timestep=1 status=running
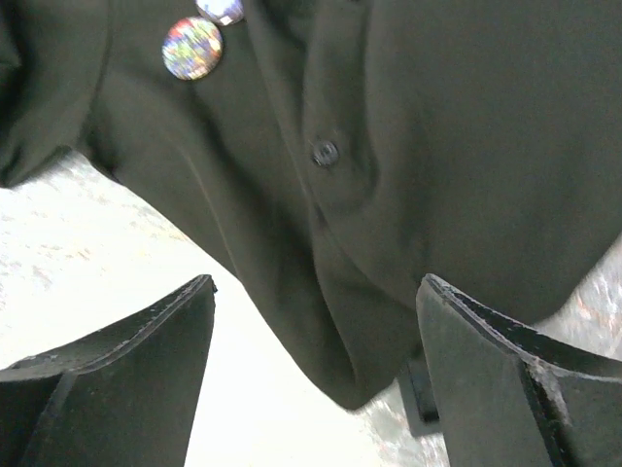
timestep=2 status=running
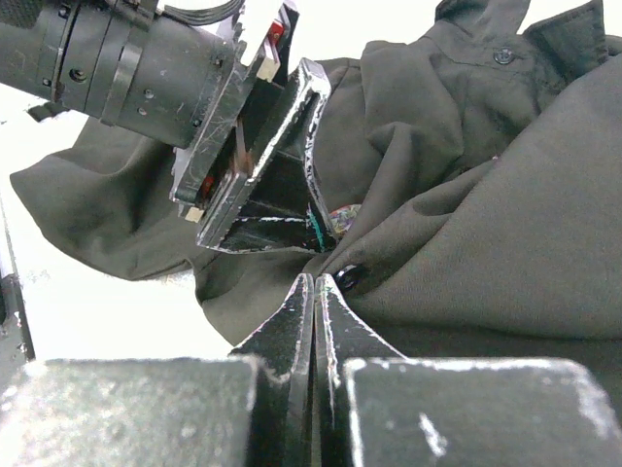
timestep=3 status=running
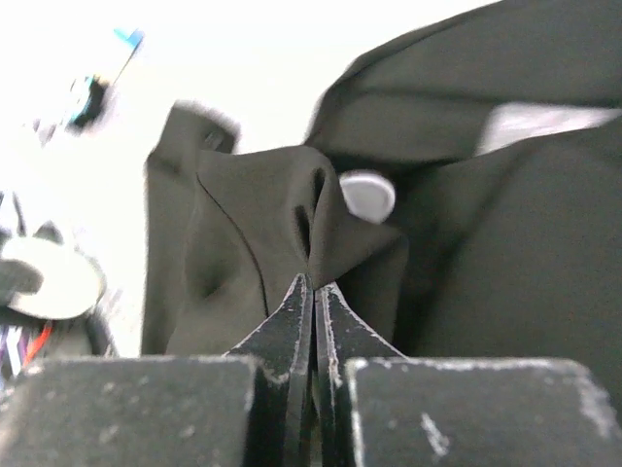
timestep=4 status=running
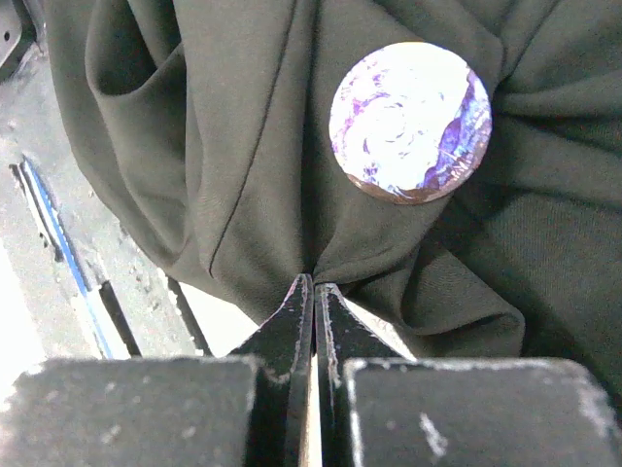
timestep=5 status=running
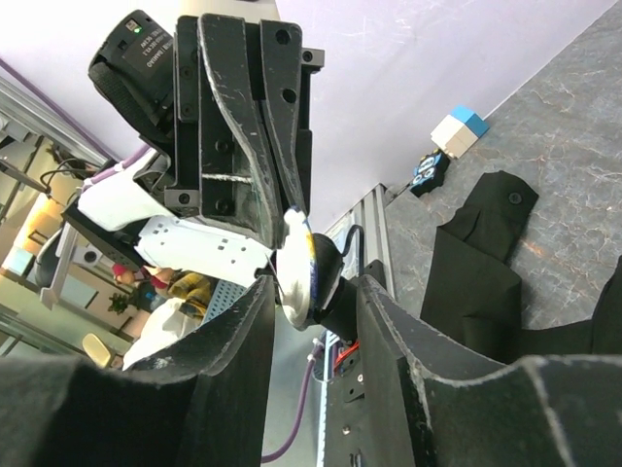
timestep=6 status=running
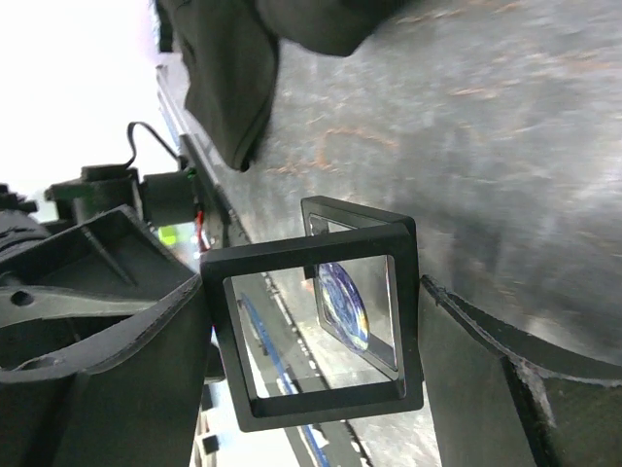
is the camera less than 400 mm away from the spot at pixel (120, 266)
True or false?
True
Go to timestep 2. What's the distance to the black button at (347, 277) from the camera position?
Roughly 220 mm.
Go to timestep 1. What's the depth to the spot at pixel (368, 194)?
Close to 212 mm.
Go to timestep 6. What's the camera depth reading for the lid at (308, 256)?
Close to 135 mm.
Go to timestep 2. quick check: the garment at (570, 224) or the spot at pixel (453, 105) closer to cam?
the garment at (570, 224)
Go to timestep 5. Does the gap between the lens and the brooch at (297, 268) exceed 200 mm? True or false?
False
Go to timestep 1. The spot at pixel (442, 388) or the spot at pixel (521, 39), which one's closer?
The spot at pixel (442, 388).
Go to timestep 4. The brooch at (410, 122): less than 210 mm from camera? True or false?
True
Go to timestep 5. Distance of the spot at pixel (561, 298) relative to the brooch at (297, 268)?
Somewhere around 278 mm.
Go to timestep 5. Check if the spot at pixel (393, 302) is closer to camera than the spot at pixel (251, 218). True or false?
True
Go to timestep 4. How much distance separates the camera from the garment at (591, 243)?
Close to 135 mm.
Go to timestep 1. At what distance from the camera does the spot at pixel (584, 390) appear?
55 mm, roughly.
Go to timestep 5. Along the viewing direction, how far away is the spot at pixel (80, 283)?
Maybe 5434 mm.
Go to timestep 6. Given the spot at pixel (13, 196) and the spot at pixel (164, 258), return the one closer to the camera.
The spot at pixel (164, 258) is nearer the lens.
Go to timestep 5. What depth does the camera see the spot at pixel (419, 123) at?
681 mm, roughly.
